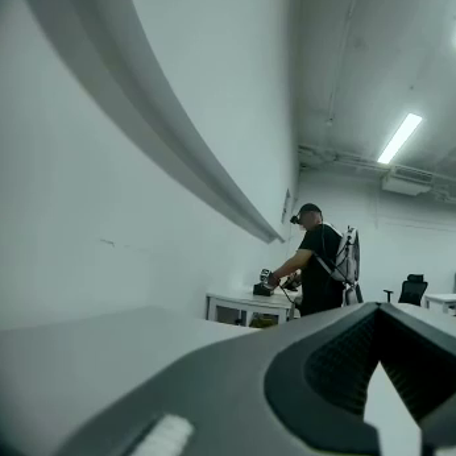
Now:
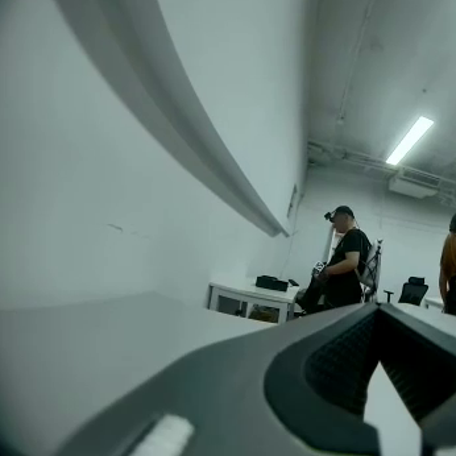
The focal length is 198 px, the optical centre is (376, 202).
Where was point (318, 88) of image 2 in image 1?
[305, 92]
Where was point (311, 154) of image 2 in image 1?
[302, 158]
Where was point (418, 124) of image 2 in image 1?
[407, 121]
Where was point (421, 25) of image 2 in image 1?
[404, 23]
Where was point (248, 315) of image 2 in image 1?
[248, 324]
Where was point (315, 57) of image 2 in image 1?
[300, 60]
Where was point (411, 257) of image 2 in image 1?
[409, 255]
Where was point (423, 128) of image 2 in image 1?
[413, 125]
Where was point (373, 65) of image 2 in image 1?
[359, 65]
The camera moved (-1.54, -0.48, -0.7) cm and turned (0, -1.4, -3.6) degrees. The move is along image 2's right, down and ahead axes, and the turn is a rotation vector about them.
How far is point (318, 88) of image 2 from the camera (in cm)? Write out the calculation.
Match in image 1: (305, 92)
Lens distortion: too large to triangulate
Depth ≈ 235.0 cm
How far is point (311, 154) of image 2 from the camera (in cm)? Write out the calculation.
Match in image 1: (302, 158)
Lens distortion: small
Corrected for the turn = (302, 158) rotated by (0, 1.4, 3.6) degrees = (310, 154)
Shift in x = 310 − 311 = -1 px, too small to triangulate
Depth ≈ 360.5 cm
